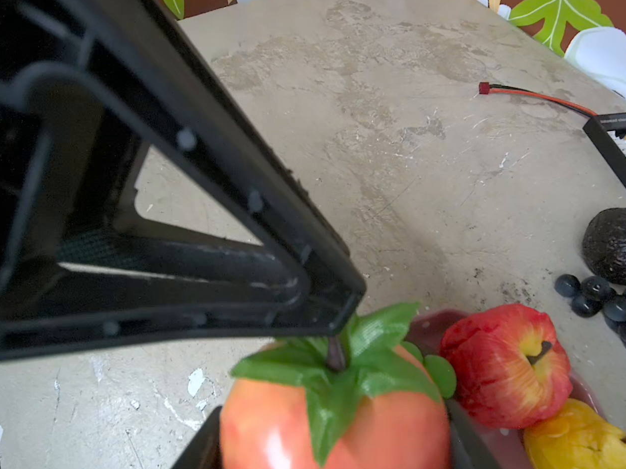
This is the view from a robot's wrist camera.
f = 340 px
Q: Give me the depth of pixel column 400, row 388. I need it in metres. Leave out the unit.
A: 0.074
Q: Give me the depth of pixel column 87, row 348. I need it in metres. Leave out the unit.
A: 0.063
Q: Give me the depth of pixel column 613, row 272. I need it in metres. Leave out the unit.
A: 0.263
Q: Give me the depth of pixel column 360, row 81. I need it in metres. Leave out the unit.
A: 0.430
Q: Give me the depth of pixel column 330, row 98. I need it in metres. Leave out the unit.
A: 0.413
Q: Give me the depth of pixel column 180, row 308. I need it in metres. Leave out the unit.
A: 0.067
